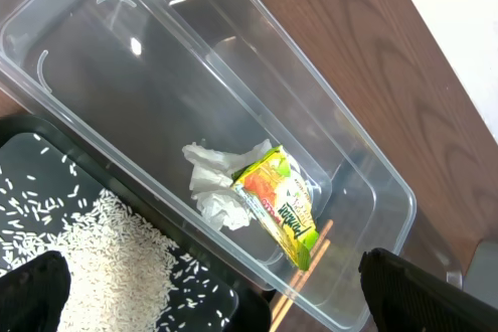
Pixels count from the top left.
range to the white tissue @ <215, 164> from gripper tips: 0.18 m
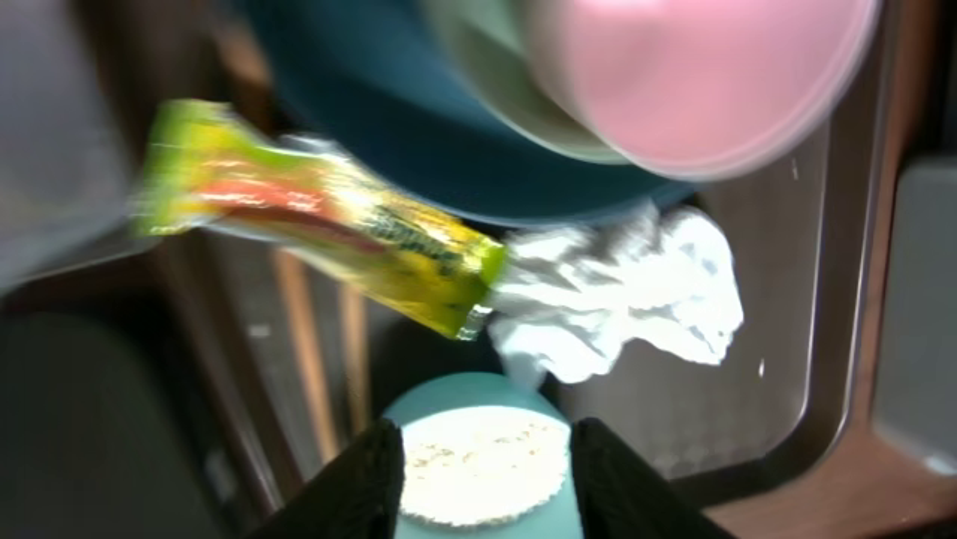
range to the white tissue @ <603, 286> from gripper tips: 0.13 m
